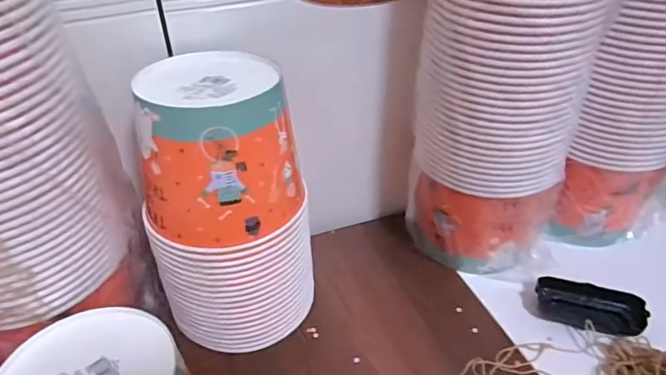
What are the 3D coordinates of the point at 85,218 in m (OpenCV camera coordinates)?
(-0.201, 0.025, 0.414)

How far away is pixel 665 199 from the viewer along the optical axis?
3.399ft

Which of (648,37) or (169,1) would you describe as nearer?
(648,37)

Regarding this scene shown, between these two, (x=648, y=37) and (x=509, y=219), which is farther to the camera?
(x=509, y=219)

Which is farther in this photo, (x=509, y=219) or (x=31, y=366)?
(x=509, y=219)

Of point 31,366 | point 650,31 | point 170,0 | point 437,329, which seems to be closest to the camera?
point 31,366

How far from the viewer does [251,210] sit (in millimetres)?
453

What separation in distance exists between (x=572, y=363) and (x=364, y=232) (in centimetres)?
29.1

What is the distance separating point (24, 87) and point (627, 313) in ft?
1.95

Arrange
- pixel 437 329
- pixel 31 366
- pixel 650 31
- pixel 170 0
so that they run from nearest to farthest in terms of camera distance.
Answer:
pixel 31 366
pixel 650 31
pixel 437 329
pixel 170 0

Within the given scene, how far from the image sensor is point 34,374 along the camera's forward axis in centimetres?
37.5

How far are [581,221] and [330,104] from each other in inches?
17.73

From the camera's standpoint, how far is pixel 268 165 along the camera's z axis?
450mm

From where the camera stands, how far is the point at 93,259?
0.43m

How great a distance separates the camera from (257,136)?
430 mm

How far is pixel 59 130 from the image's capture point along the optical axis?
37.2 centimetres

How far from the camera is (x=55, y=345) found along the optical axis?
0.39 m

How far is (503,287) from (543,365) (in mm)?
109

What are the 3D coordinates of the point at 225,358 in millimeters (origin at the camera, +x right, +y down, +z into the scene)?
(-112, 178, 529)

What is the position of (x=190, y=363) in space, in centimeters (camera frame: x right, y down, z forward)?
(-14.4, 17.8, 51.6)

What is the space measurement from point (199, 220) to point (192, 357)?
16.8 centimetres

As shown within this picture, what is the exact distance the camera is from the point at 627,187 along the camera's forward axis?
59.5cm

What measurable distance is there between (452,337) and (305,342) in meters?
0.16
